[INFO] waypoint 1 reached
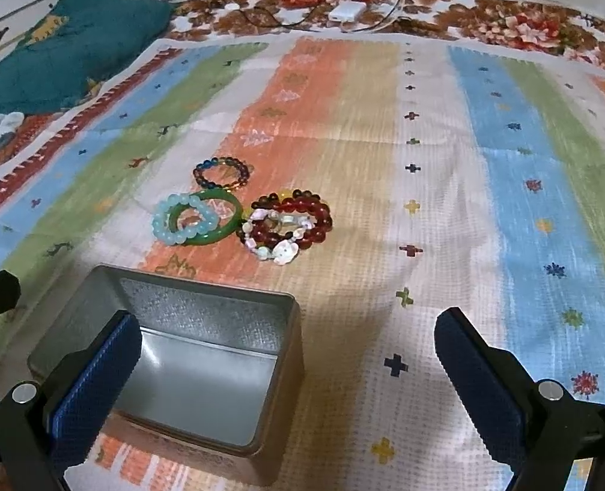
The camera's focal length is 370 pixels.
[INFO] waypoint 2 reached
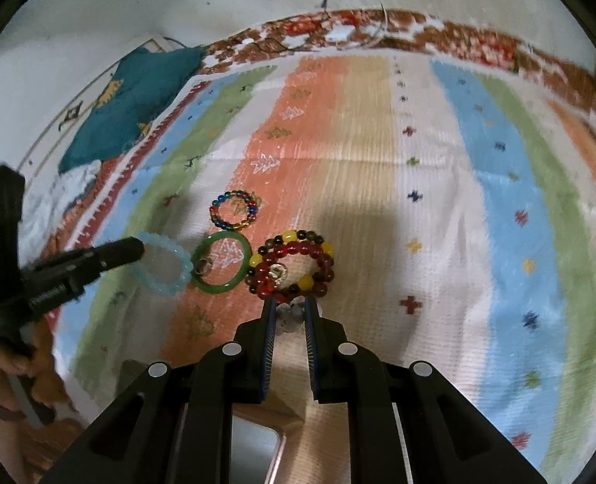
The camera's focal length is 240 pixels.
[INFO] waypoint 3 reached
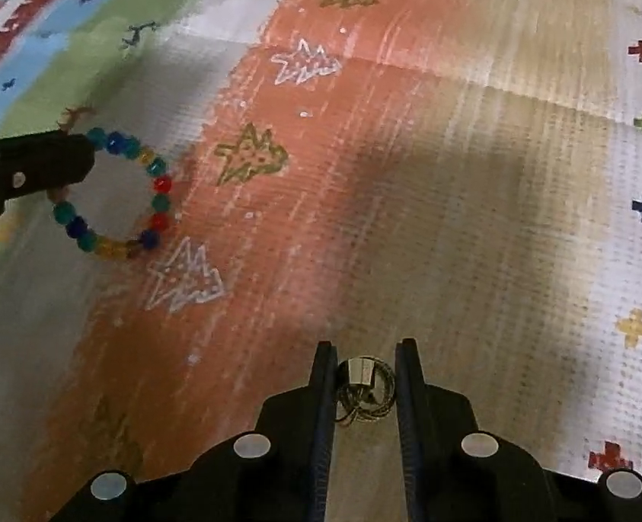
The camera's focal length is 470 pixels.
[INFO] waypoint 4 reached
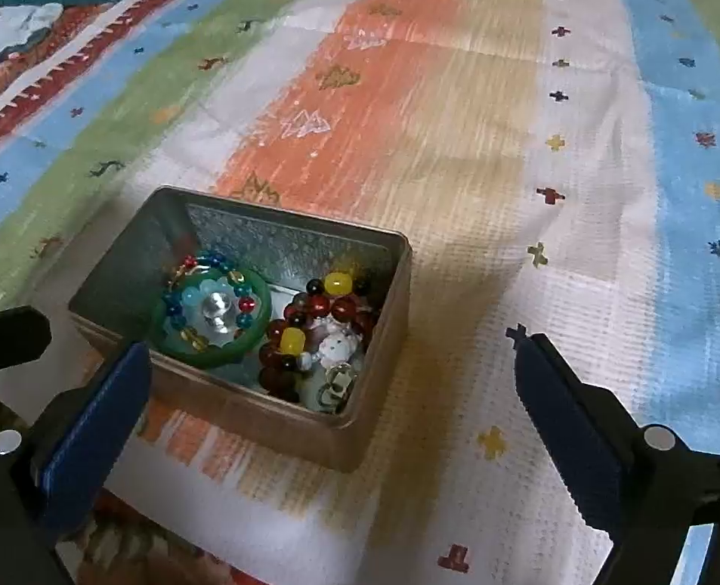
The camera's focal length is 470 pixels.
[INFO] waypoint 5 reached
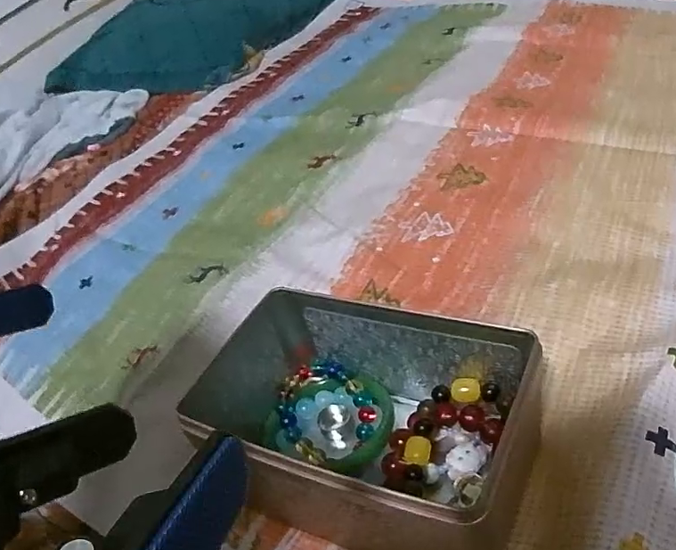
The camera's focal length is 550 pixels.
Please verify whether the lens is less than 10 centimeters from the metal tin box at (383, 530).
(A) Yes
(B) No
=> B
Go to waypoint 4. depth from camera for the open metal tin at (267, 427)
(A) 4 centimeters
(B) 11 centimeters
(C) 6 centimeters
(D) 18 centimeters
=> D
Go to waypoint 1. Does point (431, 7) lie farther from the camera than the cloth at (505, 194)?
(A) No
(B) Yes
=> B
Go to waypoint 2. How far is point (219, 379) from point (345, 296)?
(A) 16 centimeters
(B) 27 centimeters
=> A
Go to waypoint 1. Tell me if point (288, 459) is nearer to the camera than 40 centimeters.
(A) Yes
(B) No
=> A
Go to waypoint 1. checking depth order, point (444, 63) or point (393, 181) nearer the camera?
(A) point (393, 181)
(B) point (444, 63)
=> A
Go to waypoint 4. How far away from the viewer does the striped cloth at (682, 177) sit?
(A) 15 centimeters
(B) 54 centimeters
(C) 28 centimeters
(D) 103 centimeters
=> C
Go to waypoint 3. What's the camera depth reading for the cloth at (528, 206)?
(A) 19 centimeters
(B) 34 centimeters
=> A
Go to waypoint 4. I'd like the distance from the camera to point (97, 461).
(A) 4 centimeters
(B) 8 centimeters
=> B
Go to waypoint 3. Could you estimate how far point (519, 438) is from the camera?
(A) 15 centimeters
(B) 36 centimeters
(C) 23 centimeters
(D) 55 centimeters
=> A
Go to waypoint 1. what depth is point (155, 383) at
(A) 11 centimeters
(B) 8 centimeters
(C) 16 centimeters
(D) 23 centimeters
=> D
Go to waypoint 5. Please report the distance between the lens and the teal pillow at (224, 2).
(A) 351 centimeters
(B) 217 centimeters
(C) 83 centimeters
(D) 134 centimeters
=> C
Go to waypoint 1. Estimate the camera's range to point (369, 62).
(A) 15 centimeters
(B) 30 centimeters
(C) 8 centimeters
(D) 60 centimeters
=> D
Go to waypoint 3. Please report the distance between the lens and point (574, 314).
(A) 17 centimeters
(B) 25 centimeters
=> A
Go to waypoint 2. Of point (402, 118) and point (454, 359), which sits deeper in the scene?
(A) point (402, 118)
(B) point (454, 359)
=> A
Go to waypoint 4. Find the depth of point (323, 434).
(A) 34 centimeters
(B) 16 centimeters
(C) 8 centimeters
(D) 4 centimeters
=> B
